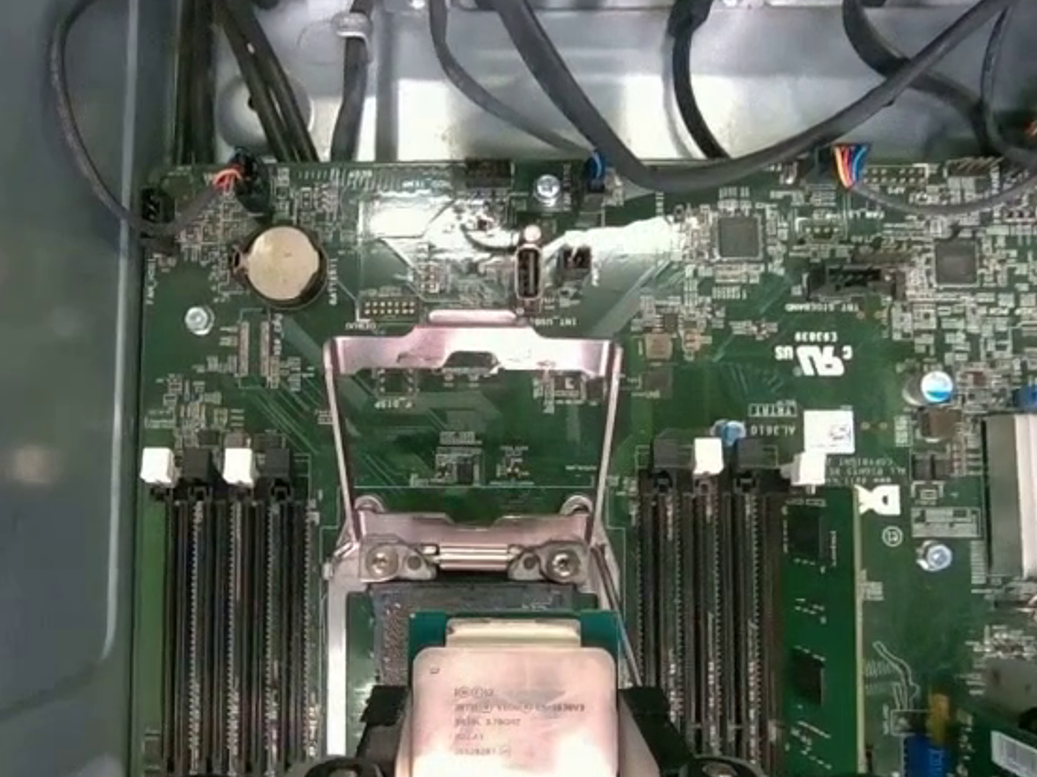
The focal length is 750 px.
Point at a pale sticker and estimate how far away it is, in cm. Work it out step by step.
Position in the image: (827, 426)
Edges: (804, 431), (853, 431)
Size in the image = 853 − 804 = 49 px
Actual size ≈ 1.3 cm
Distance from the camera = focal length × actual size / size in the image = 750 × 1.3 / 49 = 19.9 cm
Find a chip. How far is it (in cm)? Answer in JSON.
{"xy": [741, 241], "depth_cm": 20.0}
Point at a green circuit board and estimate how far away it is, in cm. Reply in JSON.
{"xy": [778, 306], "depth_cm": 19.9}
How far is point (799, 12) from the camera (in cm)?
22.0
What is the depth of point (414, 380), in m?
0.199
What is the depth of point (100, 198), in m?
0.177
